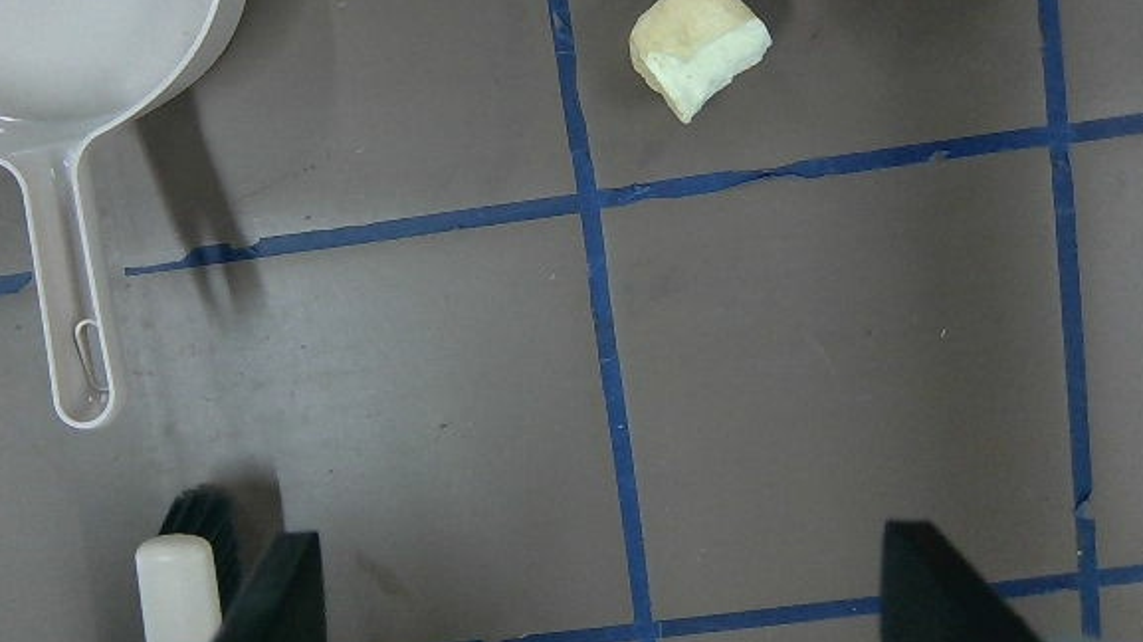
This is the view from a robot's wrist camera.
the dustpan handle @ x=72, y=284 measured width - 3.1 centimeters
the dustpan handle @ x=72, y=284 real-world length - 12.8 centimeters
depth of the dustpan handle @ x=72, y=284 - 41.9 centimeters
